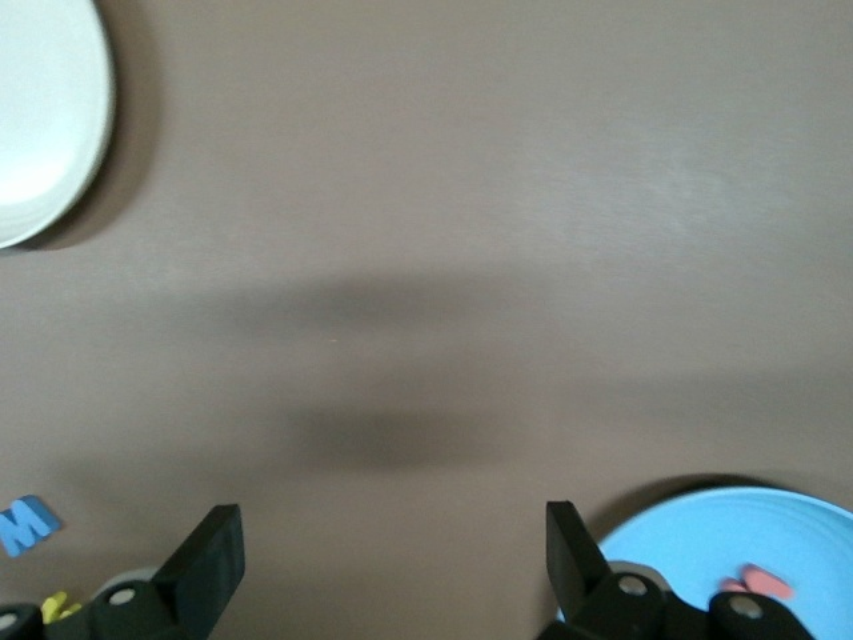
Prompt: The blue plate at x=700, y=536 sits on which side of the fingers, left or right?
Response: right

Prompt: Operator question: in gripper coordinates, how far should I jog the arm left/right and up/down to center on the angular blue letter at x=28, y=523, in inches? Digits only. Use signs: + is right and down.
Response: -10.1, 3.8

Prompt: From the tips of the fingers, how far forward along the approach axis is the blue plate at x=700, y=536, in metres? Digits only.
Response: 0.116

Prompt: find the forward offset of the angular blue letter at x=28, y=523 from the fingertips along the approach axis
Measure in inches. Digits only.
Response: 6.8

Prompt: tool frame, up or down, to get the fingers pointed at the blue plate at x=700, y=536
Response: down

